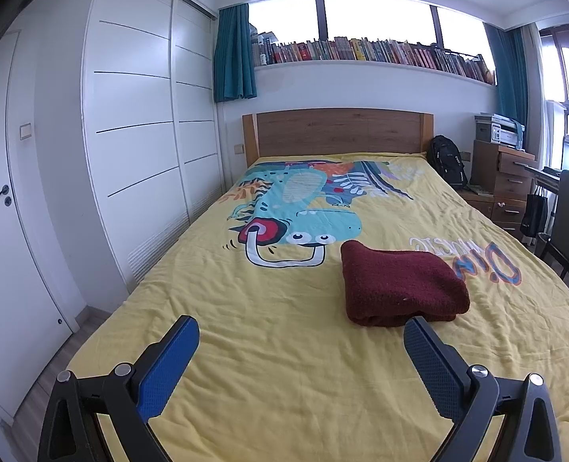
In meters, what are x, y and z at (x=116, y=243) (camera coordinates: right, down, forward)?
(-0.760, 0.043, 0.915)

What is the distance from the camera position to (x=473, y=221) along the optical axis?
0.841 metres

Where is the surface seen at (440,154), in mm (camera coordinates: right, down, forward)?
(1190, -616, 1553)

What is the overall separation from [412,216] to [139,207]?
1.273 m

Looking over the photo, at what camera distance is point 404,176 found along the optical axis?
139.2 centimetres

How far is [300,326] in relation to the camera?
45.4cm

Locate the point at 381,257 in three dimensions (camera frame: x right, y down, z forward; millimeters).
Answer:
(223, 59, 533)

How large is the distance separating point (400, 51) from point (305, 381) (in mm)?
2263

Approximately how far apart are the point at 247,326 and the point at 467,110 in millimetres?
2352

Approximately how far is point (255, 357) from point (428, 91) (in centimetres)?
221.0

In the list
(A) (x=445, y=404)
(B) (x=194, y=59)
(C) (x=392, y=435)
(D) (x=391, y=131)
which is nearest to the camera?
(A) (x=445, y=404)

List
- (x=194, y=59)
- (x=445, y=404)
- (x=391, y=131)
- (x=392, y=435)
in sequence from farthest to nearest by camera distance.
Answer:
(x=391, y=131) > (x=194, y=59) > (x=392, y=435) > (x=445, y=404)

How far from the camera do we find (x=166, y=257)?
793 millimetres

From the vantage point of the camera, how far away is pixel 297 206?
3.620 ft

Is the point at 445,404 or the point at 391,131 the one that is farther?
the point at 391,131

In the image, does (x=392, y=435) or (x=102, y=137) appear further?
(x=102, y=137)

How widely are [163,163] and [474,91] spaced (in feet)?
8.290

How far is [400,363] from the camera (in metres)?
0.325

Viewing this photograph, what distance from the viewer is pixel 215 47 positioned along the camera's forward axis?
1.703m

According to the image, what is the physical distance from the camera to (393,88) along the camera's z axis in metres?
1.619

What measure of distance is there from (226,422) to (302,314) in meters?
0.271

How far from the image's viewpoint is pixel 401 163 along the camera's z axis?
1.535 m

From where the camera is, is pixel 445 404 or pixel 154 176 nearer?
pixel 445 404
